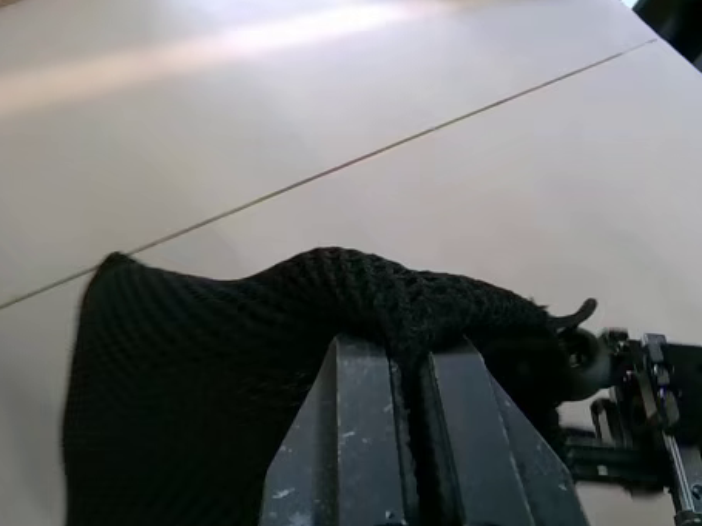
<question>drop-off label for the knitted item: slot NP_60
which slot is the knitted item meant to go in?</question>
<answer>it should go in slot NP_60.</answer>
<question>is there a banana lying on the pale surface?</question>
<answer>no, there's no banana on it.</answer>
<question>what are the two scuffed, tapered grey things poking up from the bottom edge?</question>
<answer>they're the fingers of the gripper.</answer>
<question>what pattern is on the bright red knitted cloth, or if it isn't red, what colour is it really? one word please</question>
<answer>black</answer>
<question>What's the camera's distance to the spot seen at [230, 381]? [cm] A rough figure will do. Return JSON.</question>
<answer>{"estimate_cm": 11}</answer>
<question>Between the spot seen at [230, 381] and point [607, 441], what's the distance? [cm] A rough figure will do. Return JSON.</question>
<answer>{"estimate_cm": 15}</answer>
